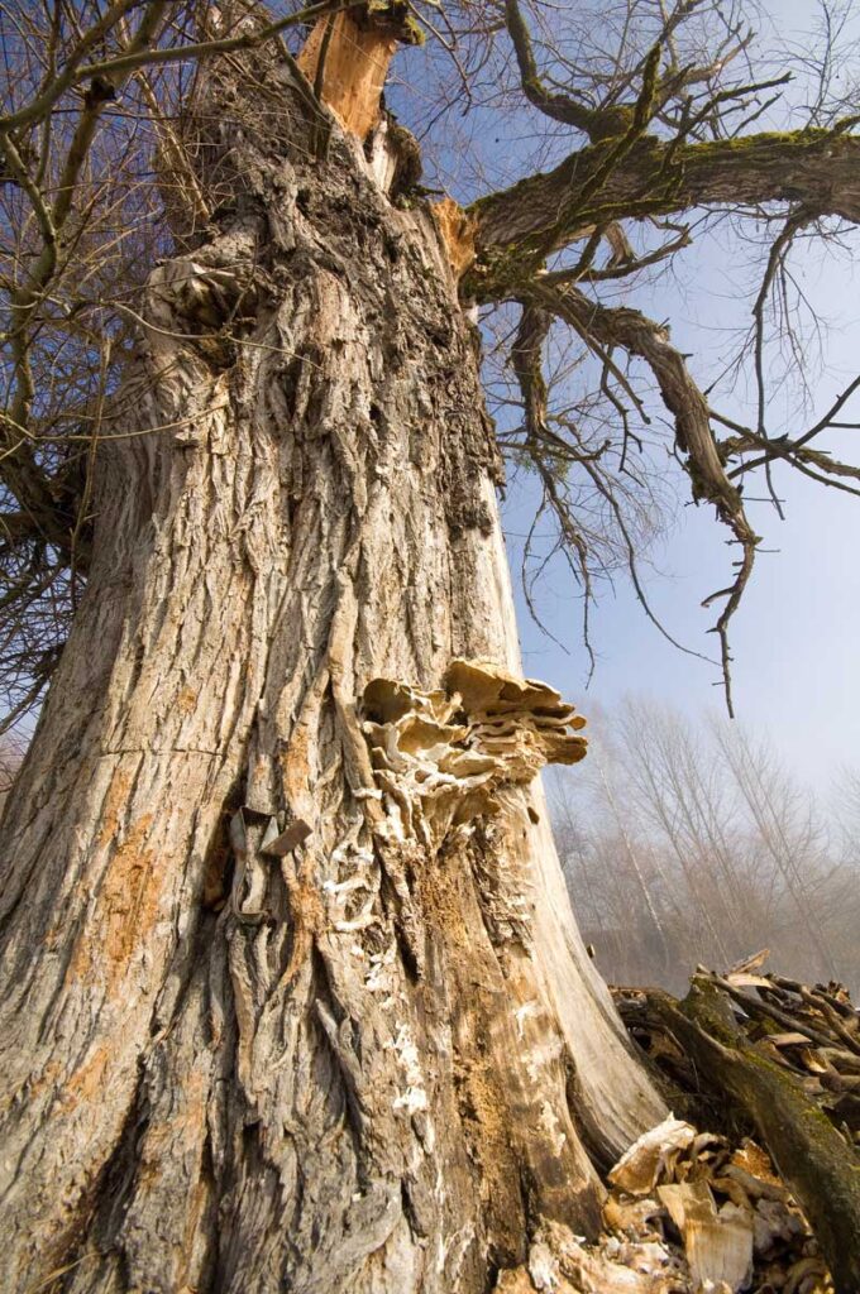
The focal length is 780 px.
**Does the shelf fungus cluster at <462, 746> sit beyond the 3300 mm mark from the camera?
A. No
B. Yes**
A

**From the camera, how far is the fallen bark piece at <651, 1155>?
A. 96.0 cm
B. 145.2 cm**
B

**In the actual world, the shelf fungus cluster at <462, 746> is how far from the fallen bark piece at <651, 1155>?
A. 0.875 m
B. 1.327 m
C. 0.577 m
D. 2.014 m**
A

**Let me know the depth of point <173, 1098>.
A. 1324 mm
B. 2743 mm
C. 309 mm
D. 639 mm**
A

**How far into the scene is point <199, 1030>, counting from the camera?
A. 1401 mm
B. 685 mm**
A

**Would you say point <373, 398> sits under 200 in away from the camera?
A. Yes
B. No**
A

